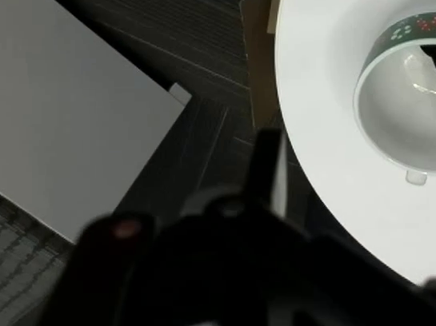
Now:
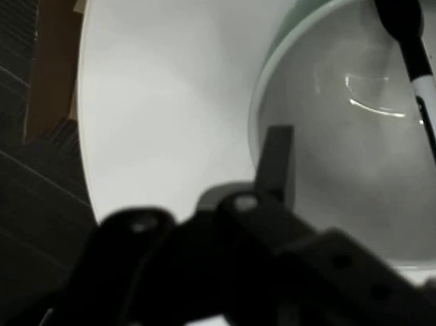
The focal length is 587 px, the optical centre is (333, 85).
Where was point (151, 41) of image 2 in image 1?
[309, 76]
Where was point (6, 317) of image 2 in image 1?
hidden
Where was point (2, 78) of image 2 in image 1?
[229, 86]
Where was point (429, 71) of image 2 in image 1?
out of view
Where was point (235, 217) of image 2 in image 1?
on the gripper
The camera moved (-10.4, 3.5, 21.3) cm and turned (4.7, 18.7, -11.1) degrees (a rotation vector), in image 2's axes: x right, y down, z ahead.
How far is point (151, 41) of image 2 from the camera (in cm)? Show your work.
Match in image 1: (309, 76)
Lens distortion: small
Corrected for the turn = (309, 76) rotated by (-4.7, -18.7, 11.1) degrees = (106, 101)
Shift in y = 101 - 41 = 60 px
Pixels from centre = 101 - 85 = 16 px
Depth = (focal length * move down - pixels from centre * move ahead) / shift = (587 * 3.5 - 16 * 21.3) / 60 = (2054.5 - 340.8) / 60 = 1713.7 / 60 = 28.6 cm
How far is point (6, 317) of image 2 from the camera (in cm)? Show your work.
Match in image 1: hidden, so can't triangulate
Depth ~ 138.1 cm
